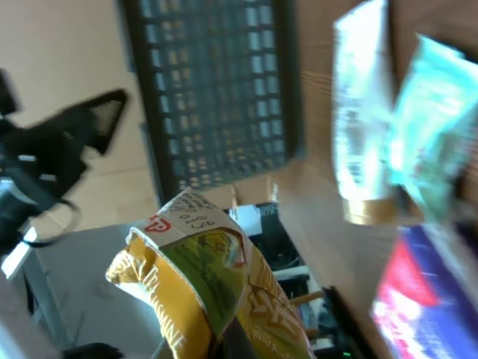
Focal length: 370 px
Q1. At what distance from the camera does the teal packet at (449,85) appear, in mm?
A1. 251 millimeters

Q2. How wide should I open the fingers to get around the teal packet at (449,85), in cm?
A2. 6.3 centimeters

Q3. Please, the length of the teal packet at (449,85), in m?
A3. 0.103 meters

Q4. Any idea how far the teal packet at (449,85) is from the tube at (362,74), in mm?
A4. 107 millimeters

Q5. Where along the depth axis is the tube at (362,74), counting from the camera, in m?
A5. 0.349 meters

